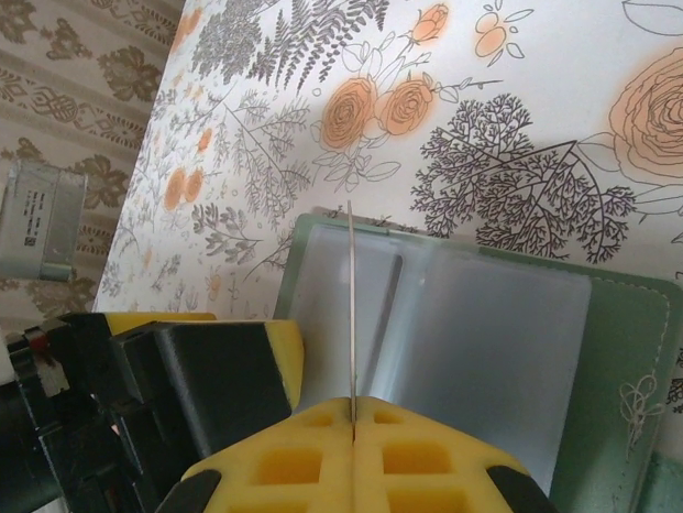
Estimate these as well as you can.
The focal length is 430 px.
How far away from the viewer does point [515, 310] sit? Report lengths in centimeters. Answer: 13.1 cm
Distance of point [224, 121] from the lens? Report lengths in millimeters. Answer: 332 mm
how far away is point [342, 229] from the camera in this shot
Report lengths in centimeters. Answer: 19.2 cm
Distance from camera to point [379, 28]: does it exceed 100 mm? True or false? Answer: true
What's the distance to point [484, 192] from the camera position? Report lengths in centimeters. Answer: 15.3 cm
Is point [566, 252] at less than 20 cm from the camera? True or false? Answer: true
